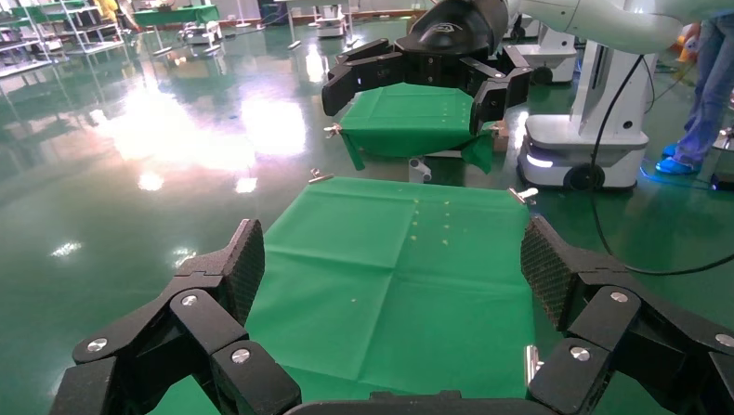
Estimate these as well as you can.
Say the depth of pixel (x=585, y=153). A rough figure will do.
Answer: It's about 193 centimetres away.
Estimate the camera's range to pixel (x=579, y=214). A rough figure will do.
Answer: 182 centimetres or so.
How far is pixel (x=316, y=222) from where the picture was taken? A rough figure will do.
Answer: I'd say 94 centimetres.
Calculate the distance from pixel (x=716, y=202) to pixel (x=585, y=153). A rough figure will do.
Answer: They're about 62 centimetres apart.
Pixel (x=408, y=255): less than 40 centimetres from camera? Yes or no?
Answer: no
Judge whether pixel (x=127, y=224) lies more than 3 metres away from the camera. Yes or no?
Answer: no
